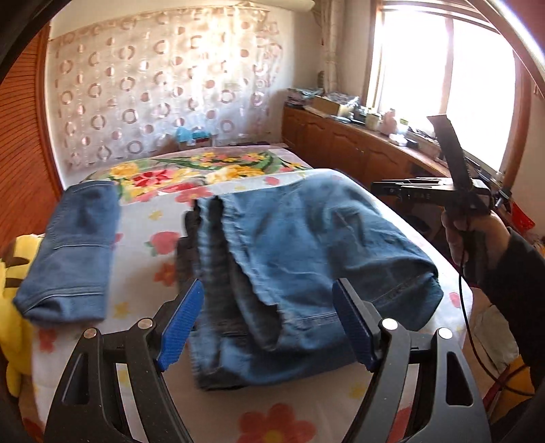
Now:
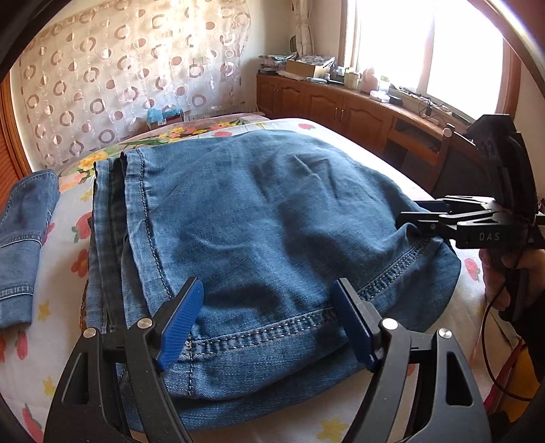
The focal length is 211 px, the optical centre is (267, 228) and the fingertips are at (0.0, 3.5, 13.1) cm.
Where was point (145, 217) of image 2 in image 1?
[243, 250]
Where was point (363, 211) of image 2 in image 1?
[380, 255]
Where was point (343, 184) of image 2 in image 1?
[368, 235]
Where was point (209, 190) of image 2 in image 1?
[283, 235]
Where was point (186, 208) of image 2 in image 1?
[270, 246]
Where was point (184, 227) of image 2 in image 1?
[270, 258]
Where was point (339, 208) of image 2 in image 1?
[364, 253]
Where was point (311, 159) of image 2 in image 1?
[347, 213]
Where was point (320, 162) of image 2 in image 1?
[353, 216]
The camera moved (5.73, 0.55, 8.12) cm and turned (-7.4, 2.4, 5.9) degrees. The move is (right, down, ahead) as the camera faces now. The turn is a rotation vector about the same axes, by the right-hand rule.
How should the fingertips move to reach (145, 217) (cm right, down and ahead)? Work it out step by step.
Same point in image 1: (243, 250)
Lens distortion: too large to triangulate
Depth ~ 13.7 cm
Right of the camera ~ -9.0 cm
Down from the camera ~ -0.8 cm
From the fingertips = (right, down, depth) - fingertips = (-9.0, -0.8, 13.7) - (0.0, 3.5, 13.1) = (-9.0, -4.3, 0.6) cm
Between the fingers? no
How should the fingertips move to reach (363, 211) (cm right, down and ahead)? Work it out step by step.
Same point in image 1: (380, 255)
Lens distortion: too large to triangulate
Depth ~ 14.9 cm
Right of the camera ~ 7.3 cm
Down from the camera ~ -1.3 cm
From the fingertips = (right, down, depth) - fingertips = (7.3, -1.3, 14.9) - (0.0, 3.5, 13.1) = (7.3, -4.8, 1.8) cm
Between the fingers? no
